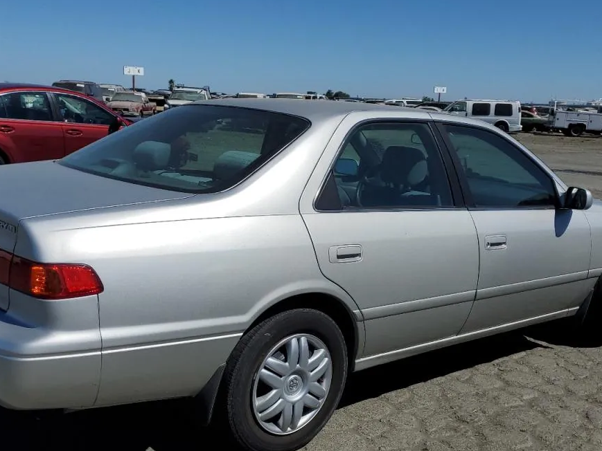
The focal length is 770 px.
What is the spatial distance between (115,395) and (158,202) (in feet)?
2.50

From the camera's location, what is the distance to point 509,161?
4679mm

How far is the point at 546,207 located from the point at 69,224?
9.71 feet

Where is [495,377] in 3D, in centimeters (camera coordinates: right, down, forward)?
(117, 91, 463)

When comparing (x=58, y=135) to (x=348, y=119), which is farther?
(x=58, y=135)

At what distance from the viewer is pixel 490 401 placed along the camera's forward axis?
13.9 ft

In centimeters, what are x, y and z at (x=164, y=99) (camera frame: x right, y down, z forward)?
(-622, -571, 3536)

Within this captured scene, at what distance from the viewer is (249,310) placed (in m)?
3.08

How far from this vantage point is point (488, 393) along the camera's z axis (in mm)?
4361

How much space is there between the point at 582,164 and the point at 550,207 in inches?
740

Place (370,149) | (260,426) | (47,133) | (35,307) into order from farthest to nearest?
(47,133)
(370,149)
(260,426)
(35,307)

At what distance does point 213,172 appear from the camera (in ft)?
11.4

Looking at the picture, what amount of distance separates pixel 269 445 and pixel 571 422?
170 centimetres

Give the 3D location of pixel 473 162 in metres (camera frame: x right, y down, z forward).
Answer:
(0.98, -0.36, 4.43)

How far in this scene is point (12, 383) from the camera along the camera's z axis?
8.77ft

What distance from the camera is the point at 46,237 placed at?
2.72 metres

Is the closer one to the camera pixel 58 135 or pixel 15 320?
pixel 15 320

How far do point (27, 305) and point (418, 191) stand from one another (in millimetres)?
2108

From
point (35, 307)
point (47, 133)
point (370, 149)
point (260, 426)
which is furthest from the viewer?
point (47, 133)

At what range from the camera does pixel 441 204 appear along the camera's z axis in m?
4.06

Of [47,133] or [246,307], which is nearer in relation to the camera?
[246,307]

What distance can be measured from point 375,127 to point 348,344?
1115 mm

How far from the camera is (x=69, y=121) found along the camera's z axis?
10150 millimetres
